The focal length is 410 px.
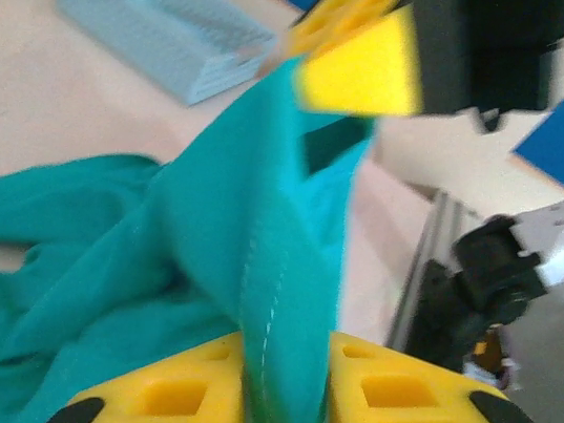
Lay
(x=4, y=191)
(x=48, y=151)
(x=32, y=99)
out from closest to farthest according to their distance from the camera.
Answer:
(x=4, y=191) → (x=48, y=151) → (x=32, y=99)

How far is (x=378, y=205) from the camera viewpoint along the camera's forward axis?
24.69 inches

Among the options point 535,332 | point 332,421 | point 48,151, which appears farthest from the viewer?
point 535,332

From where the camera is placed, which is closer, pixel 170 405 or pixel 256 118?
pixel 170 405

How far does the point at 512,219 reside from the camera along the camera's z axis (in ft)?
1.372

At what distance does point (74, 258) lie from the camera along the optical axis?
0.312 m

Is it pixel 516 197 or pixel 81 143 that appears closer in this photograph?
pixel 81 143

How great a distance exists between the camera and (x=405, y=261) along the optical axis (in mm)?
562

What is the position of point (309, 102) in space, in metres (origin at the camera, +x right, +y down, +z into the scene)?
(0.009, -0.036, 0.135)

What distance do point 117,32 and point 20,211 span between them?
357 millimetres

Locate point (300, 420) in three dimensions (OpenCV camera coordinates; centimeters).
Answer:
(0.3, 3.4, 6.7)

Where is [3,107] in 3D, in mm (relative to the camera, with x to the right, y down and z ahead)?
(-306, -114, 444)

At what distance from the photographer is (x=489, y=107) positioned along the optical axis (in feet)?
0.544

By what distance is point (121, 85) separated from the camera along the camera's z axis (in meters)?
0.558

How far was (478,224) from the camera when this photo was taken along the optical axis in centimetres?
72.1

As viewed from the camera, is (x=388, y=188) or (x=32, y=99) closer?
(x=32, y=99)

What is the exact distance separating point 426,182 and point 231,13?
0.457 meters

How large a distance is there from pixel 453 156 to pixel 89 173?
1.892ft

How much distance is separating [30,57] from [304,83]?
1.742ft

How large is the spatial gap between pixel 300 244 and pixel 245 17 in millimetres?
697

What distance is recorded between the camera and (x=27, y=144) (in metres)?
0.425

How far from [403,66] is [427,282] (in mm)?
451

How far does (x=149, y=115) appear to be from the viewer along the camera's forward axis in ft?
1.773
